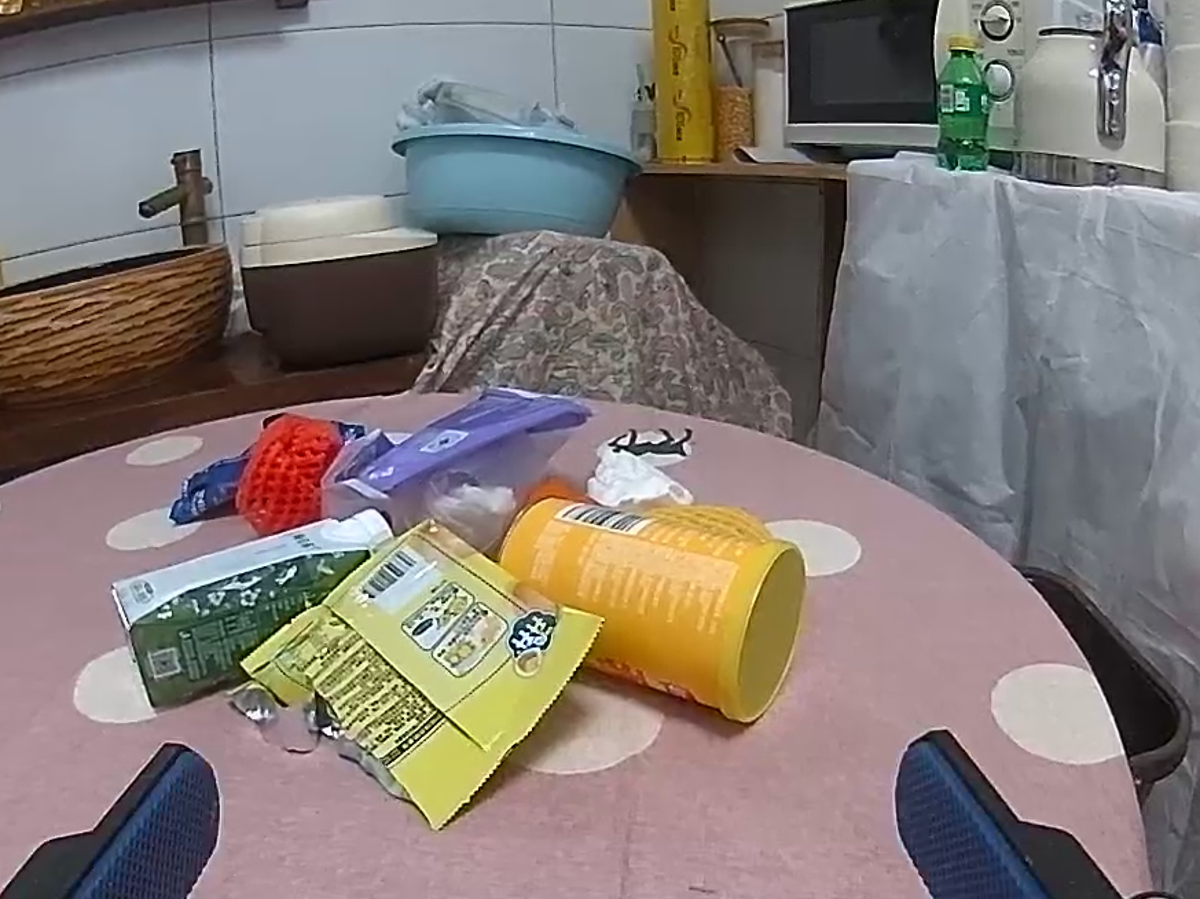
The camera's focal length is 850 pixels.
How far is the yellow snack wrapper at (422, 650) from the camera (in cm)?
33.6
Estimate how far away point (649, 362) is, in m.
1.095
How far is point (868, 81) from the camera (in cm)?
98.2
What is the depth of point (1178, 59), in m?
0.625
